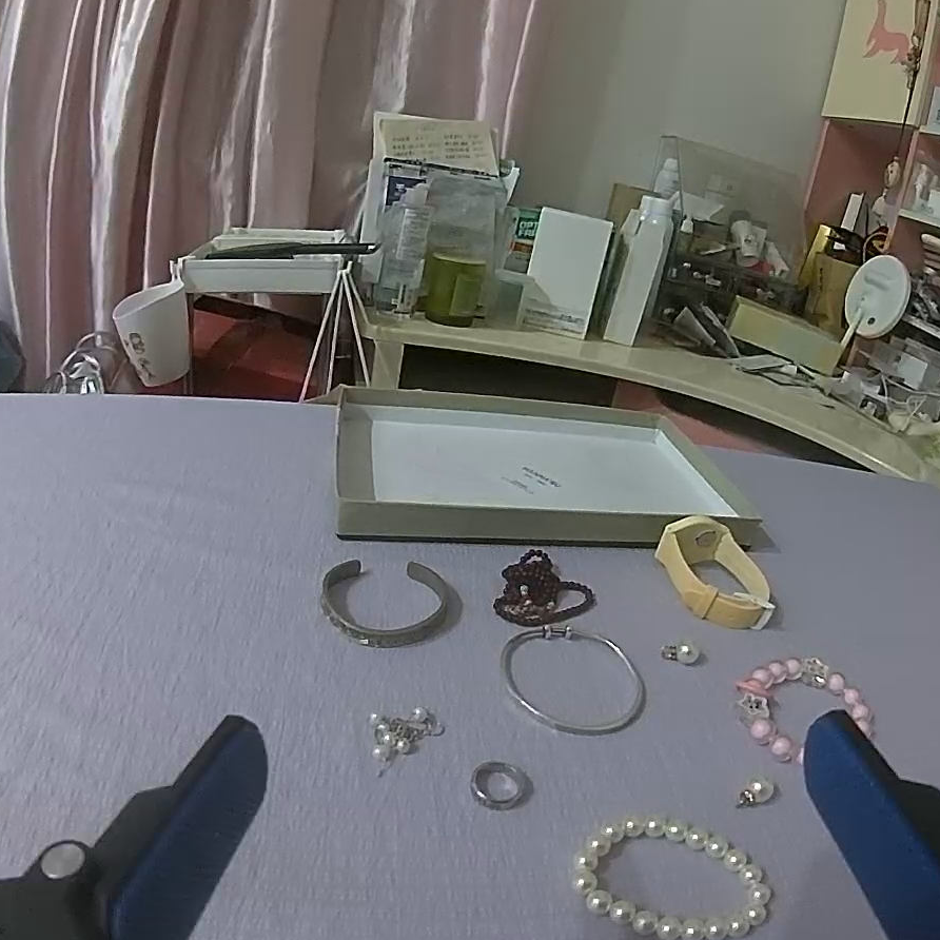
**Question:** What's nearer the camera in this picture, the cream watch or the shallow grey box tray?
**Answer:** the cream watch

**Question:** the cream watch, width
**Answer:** Maybe 84 millimeters.

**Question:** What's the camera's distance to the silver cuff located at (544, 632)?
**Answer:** Roughly 340 millimeters.

